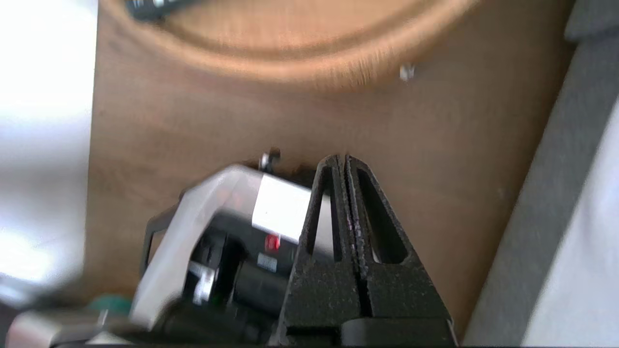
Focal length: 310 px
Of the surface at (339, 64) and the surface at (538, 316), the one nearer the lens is the surface at (339, 64).
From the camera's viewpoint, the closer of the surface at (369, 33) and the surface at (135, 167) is the surface at (369, 33).
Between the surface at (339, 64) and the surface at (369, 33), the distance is 30 millimeters.
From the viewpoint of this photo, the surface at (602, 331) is 401 millimeters away.
